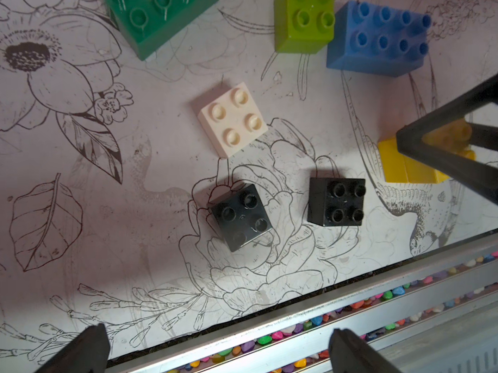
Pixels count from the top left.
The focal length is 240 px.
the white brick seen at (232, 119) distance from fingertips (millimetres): 111
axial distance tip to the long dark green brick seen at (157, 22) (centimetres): 9.6
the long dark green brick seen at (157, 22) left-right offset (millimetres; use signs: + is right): -35
